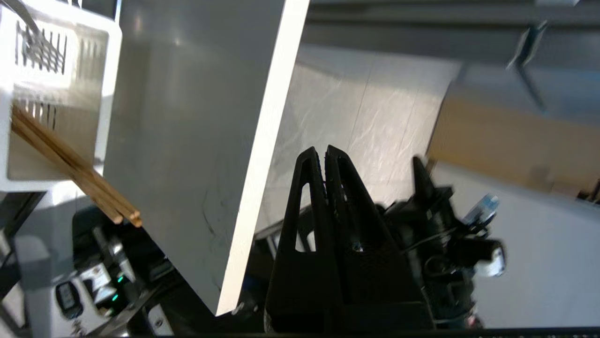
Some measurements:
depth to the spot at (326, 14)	65cm
